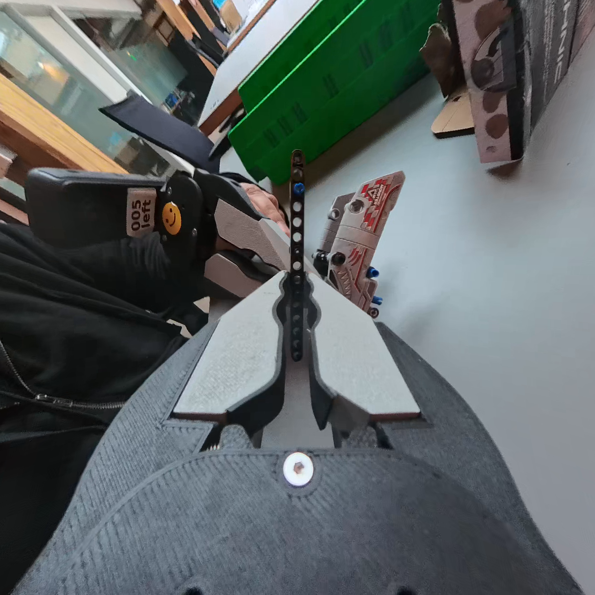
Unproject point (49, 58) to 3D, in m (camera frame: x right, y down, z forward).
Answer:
(-3.078, -2.971, 3.098)

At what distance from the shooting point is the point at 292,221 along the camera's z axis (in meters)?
0.131

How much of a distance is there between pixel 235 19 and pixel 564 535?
571.2cm

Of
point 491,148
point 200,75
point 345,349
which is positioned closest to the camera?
point 345,349

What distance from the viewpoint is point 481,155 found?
0.629ft

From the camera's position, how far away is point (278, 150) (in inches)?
13.88

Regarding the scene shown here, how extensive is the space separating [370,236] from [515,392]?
0.362ft

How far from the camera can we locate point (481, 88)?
0.518 feet

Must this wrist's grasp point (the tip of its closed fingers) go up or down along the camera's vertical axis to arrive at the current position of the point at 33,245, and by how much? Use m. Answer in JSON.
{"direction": "up", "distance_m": 0.052}

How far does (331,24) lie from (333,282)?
490 millimetres

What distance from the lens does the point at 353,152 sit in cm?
32.6

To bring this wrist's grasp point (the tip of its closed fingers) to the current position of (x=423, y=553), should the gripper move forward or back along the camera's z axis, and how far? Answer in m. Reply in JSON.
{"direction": "back", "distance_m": 0.113}

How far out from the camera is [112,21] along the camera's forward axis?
431.2 centimetres

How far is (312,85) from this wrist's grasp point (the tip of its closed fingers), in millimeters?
277

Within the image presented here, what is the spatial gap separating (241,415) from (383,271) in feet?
0.583

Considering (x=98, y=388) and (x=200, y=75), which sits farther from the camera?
(x=200, y=75)

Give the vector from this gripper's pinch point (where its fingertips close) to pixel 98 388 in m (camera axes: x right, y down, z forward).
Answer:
(-0.236, 0.122, 0.143)

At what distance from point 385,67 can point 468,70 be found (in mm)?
191

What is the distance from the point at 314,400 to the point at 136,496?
49mm

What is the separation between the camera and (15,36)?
287.7cm

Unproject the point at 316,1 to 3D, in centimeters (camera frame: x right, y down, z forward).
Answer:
(4.1, -64.0, 54.0)

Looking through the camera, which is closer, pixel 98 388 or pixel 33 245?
pixel 98 388

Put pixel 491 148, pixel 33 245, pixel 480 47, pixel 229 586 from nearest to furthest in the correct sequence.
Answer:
1. pixel 229 586
2. pixel 480 47
3. pixel 491 148
4. pixel 33 245

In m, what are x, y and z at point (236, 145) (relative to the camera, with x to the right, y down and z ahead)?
(-0.082, -0.205, 0.336)

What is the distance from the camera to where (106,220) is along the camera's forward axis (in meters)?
0.171

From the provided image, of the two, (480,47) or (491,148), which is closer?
(480,47)

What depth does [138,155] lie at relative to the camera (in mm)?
3891
